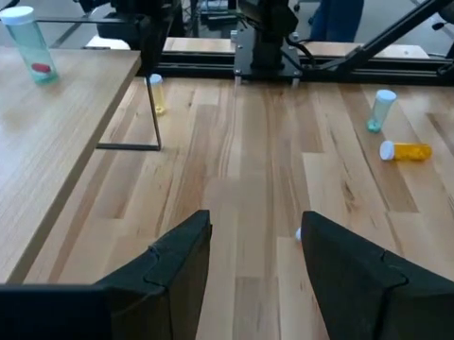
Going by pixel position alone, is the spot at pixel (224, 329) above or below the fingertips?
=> The spot at pixel (224, 329) appears below the fingertips in the photo.
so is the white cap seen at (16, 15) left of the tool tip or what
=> Yes
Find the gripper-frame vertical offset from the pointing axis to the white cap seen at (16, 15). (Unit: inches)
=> A correction of 3.6 inches up.
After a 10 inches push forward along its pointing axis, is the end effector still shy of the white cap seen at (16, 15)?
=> No
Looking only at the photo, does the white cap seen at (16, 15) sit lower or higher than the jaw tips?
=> The white cap seen at (16, 15) is higher in the photo.
